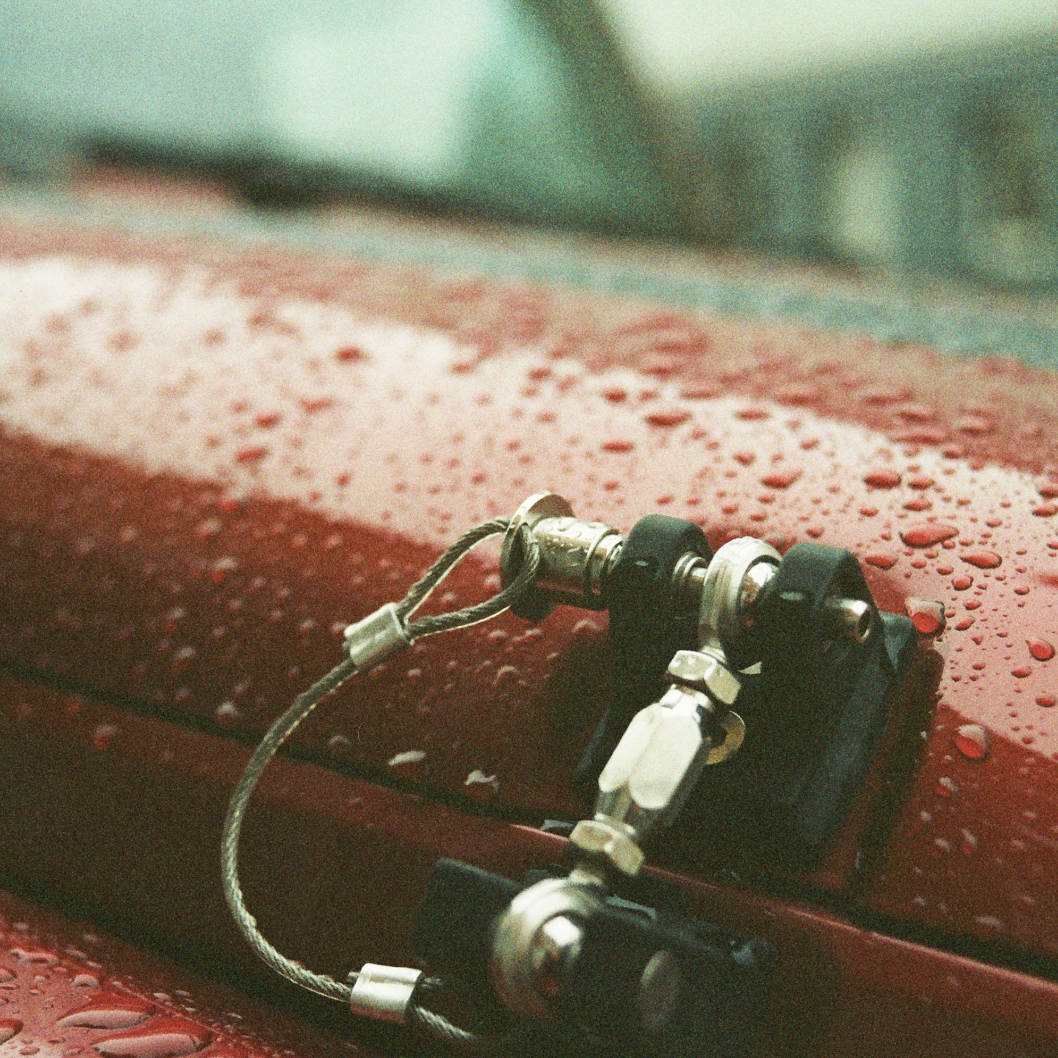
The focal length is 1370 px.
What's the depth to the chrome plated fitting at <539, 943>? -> 7.0 inches
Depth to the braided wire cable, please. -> 8.5 inches
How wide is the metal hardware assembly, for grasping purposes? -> 2.8 inches
